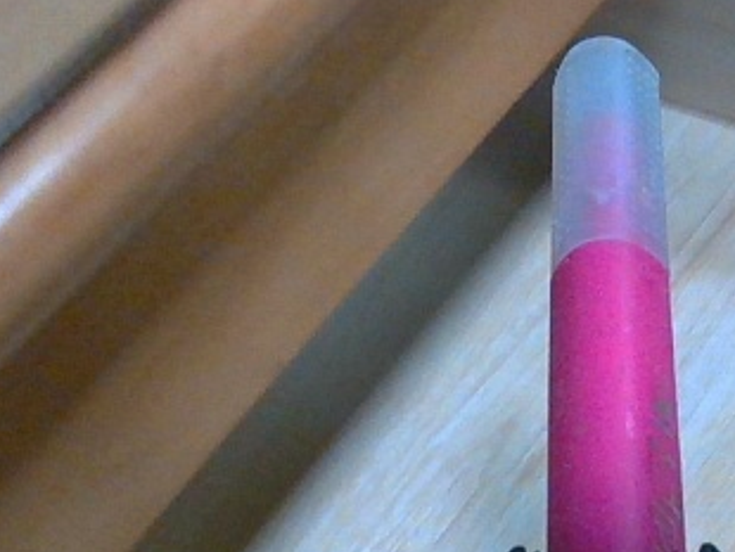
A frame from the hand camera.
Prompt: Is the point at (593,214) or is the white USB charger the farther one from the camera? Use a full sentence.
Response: I don't see any white USB charger in this image.

Prompt: Give me the range from the camera to the point at (667,489). Use a full sentence.
Response: The camera sees the point at (667,489) at a depth of 9.6 centimetres.

